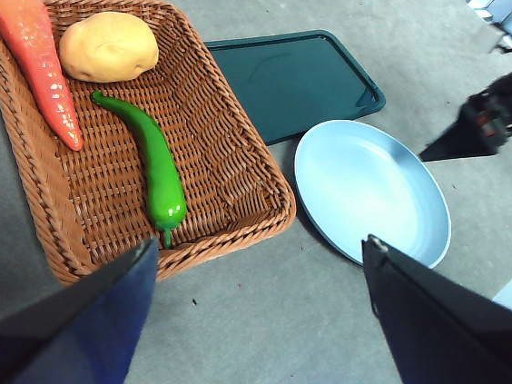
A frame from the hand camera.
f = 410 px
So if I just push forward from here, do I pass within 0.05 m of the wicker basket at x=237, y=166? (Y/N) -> N
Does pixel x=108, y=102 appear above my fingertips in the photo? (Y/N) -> Y
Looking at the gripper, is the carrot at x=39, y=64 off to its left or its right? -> left
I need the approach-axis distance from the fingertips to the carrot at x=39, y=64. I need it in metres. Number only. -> 0.237
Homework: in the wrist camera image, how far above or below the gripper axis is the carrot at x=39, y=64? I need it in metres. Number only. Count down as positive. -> -0.031
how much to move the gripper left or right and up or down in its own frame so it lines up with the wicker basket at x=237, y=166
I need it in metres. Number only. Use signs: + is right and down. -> (-0.023, 0.065)
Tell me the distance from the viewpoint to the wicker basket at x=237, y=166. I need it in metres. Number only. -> 0.390
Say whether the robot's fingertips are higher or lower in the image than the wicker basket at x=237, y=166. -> lower
